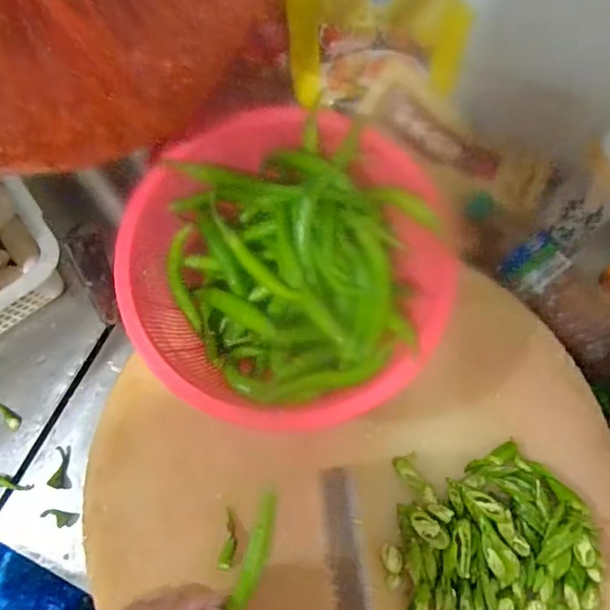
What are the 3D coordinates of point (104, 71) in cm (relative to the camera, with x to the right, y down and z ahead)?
(-11.4, -13.3, 30.1)

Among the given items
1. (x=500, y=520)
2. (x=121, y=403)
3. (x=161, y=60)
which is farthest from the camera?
(x=121, y=403)

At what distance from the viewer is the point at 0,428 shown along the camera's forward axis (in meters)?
0.545

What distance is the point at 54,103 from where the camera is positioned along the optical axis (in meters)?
0.309

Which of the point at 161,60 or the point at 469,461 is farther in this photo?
the point at 469,461

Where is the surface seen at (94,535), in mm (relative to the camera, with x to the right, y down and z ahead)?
(-181, 198, 455)

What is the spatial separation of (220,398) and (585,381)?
0.336m

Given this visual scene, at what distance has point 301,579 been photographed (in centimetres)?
45.2

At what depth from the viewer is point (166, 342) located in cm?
44.5

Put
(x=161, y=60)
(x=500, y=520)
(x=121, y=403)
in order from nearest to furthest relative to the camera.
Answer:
(x=161, y=60)
(x=500, y=520)
(x=121, y=403)

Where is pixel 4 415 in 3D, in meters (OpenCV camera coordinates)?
(-0.310, 0.114, 0.547)

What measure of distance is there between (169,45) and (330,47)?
0.272m

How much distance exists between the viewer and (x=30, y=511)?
0.508 metres

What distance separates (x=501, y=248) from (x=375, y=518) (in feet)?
0.918

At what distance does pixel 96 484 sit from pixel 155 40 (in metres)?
0.369

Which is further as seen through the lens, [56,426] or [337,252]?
[56,426]

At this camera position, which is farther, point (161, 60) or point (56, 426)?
point (56, 426)

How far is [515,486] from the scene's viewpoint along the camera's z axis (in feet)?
1.535

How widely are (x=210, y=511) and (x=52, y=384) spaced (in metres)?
0.228

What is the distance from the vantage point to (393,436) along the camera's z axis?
488 mm

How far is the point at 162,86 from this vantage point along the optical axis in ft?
1.075

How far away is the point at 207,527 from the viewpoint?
0.464m

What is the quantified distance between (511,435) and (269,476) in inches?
8.90
